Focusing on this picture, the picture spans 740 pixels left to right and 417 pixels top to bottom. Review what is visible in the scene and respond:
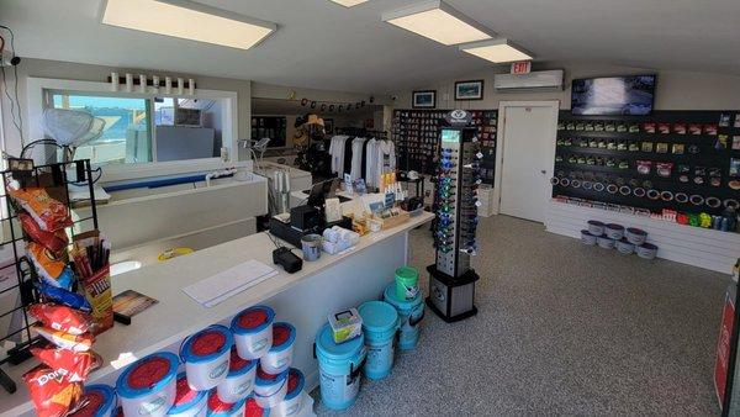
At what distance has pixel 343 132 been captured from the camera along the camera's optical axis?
6.82 metres

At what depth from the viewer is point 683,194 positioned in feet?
15.4

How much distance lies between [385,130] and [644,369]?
5.59 meters

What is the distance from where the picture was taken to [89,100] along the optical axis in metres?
3.70

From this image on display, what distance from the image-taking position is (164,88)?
12.5ft

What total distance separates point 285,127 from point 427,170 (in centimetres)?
272

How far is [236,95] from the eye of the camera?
4.51 metres

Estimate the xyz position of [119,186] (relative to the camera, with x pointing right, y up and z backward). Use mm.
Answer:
(-2450, 211, -3689)

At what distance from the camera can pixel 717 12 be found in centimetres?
218

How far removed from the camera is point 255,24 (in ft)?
8.95

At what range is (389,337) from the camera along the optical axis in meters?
2.42

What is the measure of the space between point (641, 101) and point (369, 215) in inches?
167

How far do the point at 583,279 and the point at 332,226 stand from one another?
3124 mm

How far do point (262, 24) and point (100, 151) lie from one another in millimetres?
2545

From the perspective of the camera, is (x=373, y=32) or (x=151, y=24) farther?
(x=373, y=32)

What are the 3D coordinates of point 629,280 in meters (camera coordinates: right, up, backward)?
(2.79, -0.77, -4.05)

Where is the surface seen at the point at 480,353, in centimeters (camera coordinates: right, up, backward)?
(81, -106, -277)

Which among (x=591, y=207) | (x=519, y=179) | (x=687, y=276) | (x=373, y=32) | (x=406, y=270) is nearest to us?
(x=406, y=270)

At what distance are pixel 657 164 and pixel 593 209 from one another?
2.98 feet

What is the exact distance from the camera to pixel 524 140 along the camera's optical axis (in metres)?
6.10

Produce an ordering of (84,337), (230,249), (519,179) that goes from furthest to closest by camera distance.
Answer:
1. (519,179)
2. (230,249)
3. (84,337)

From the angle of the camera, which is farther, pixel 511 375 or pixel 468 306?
pixel 468 306

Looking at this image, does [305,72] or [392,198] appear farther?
[305,72]
